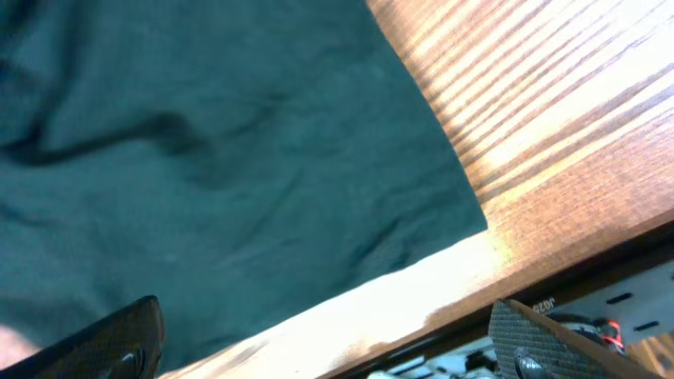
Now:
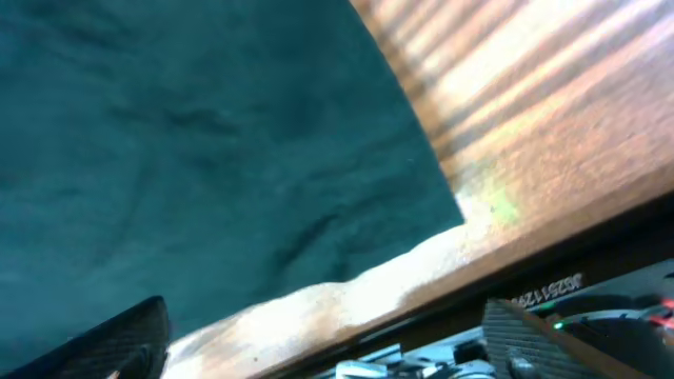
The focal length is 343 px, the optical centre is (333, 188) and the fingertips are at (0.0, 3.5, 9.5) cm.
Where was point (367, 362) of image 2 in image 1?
[394, 374]
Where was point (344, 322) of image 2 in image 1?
[379, 339]
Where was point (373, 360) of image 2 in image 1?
[400, 373]
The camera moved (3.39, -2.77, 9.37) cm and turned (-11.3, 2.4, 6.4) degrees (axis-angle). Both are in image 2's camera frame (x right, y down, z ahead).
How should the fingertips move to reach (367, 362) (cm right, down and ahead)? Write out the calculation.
Same point in image 1: (394, 374)
Lens distortion: small
Corrected for the turn = (394, 374) rotated by (11.3, -2.4, -6.4) degrees = (390, 287)
Shift in y = 287 - 362 = -75 px
Pixels from centre = 287 - 188 = 99 px
Depth = (focal length × move down - pixels from centre × move ahead) / shift = (343 × (-2.77) - 99 × 9.37) / (-75) = (-950.11 - 927.63) / (-75) = -1877.74 / (-75) = 25.0 cm
Right of the camera ≈ 2.5 cm
Down from the camera ≈ 12.8 cm
From the fingertips = (right, down, depth) - fingertips = (2.5, 12.8, 25.0) - (0.0, 3.5, 9.5) = (2.5, 9.3, 15.5) cm
Is that point where the fingertips would close? no
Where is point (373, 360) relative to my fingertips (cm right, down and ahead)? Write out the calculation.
Same point in image 1: (400, 373)
Lens distortion: small
Corrected for the turn = (400, 373) rotated by (11.3, -2.4, -6.4) degrees = (395, 285)
Shift in y = 285 - 360 = -75 px
Pixels from centre = 285 - 188 = 97 px
Depth = (focal length × move down - pixels from centre × move ahead) / shift = (343 × (-2.77) - 97 × 9.37) / (-75) = (-950.11 - 908.89) / (-75) = -1859 / (-75) = 24.8 cm
Right of the camera ≈ 2.9 cm
Down from the camera ≈ 12.6 cm
From the fingertips = (right, down, depth) - fingertips = (2.9, 12.6, 24.8) - (0.0, 3.5, 9.5) = (2.9, 9.1, 15.3) cm
Is that point where the fingertips would close? no
